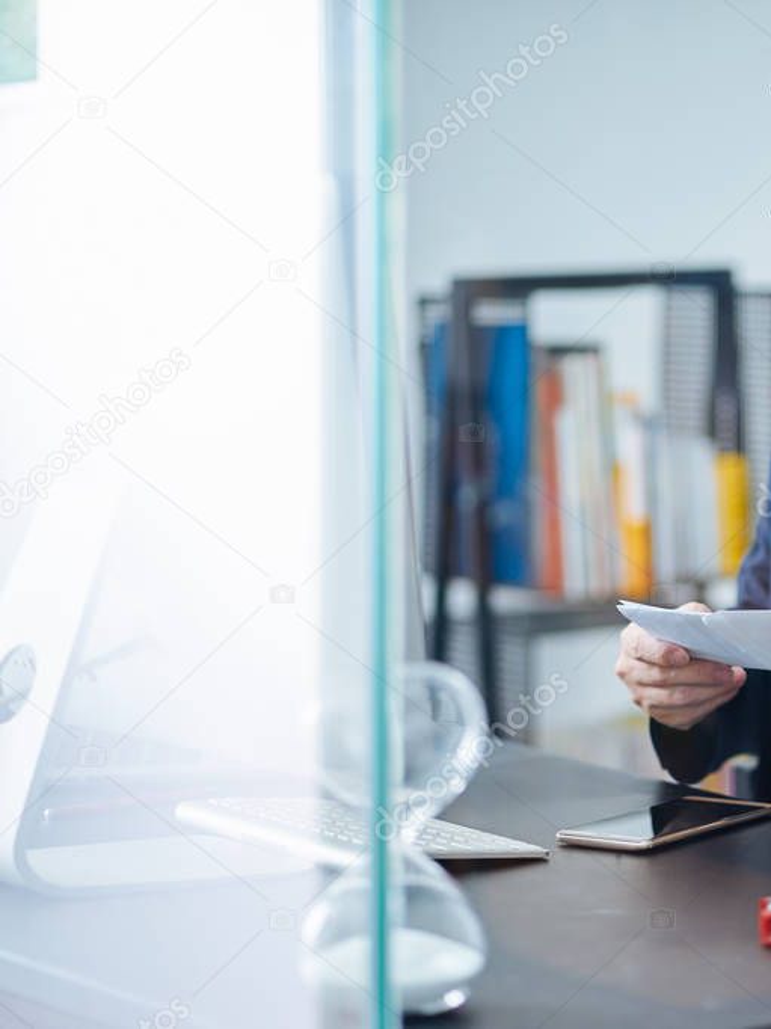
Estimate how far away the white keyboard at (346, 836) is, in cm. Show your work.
Edges: (183, 804), (526, 862)
Physical size ~ 21.5 cm
Size in the image = sqrt((526 - 183)**2 + (862 - 804)**2) = 348 px
Focal length ~ 3890 px
Distance = focal length * physical size / size in the image = 3890 * 21.5 / 348 = 240.3 cm
